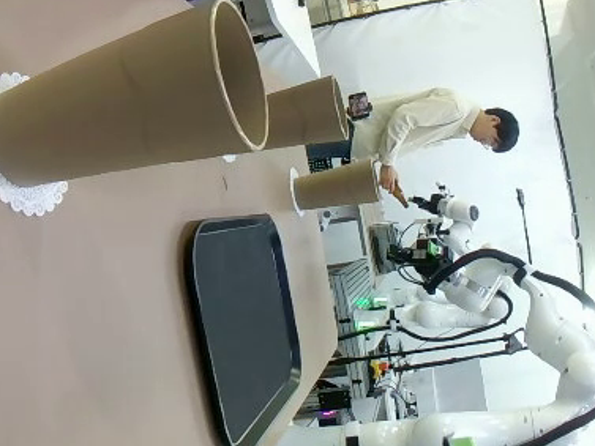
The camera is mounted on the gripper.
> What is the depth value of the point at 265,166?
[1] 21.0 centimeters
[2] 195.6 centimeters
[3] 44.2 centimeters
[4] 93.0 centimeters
4
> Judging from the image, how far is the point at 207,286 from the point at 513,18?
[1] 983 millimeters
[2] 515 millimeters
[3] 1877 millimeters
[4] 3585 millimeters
4
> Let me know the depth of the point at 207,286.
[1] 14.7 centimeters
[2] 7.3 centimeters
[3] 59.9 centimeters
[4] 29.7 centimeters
3
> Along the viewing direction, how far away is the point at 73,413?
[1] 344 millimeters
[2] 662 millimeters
1
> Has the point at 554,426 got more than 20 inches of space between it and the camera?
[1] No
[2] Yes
2
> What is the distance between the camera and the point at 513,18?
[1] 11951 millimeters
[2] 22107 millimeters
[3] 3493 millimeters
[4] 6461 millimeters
3
